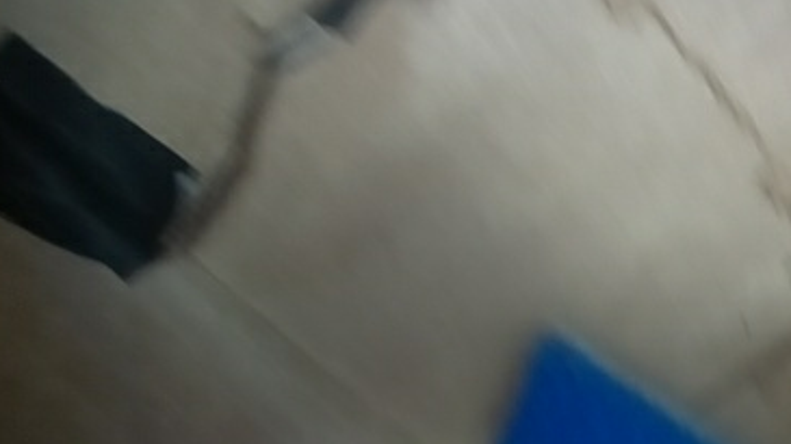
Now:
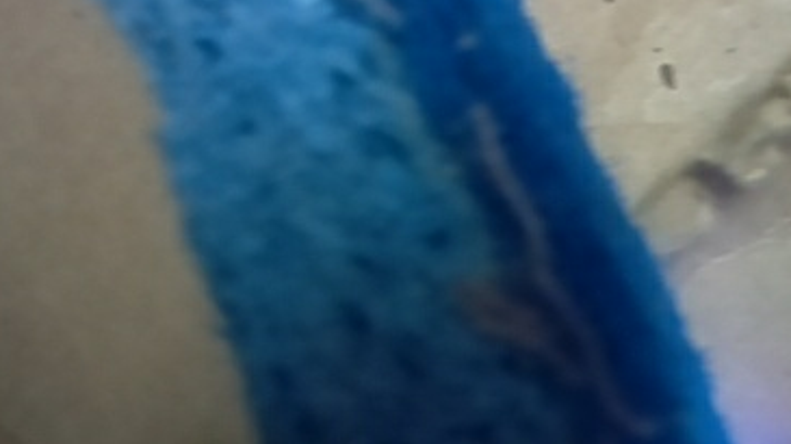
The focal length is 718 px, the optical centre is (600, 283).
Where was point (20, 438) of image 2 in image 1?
out of view
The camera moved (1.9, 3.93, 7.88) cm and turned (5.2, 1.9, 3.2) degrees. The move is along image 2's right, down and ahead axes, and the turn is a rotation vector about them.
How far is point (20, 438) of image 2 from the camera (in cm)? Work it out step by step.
Same point in image 1: out of view, so can't triangulate
Depth by eye ~ 6.0 cm
